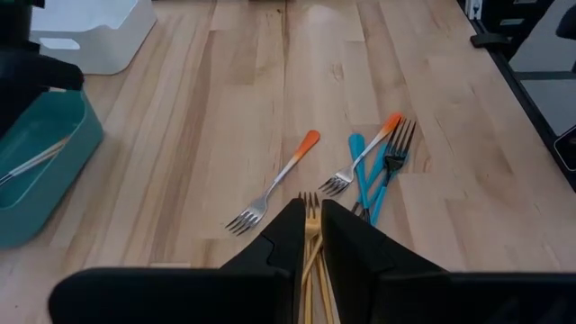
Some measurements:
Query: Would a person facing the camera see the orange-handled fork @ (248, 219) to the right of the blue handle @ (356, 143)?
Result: yes
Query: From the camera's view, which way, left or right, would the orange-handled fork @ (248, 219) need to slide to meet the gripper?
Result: right
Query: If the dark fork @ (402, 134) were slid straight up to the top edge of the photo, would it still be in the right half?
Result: yes
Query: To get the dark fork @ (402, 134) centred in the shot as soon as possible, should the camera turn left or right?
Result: right
